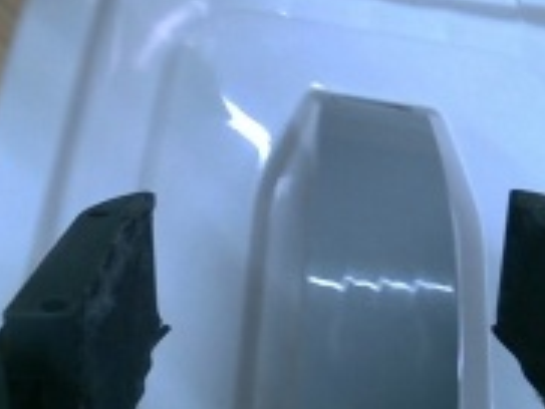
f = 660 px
Q: distance between the point at [133, 133] and the spot at pixel [25, 389]? Answer: 91 mm
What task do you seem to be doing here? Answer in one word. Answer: Grasping
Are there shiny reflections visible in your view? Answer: Yes, bright reflections are visible on the glossy surfaces.
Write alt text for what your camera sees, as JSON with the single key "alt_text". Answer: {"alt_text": "Two dark gripper fingers on either side of a glossy, pale raised shape with a tapered end, over a shiny white surface."}
